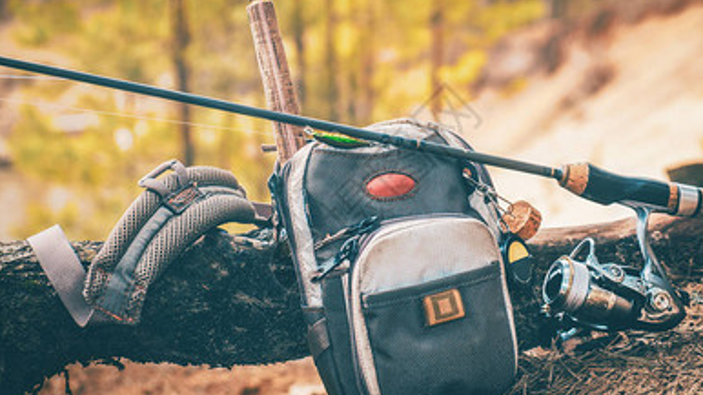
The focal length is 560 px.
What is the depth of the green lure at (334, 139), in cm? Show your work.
Edge pixels: (305, 130), (368, 146)
Actual size: about 24.6 cm
Apparent size = sqrt((368 - 305)^2 + (146 - 130)^2) = 65 px
Distance = focal length * actual size / apparent size = 560 * 24.6 / 65 = 211.9 cm
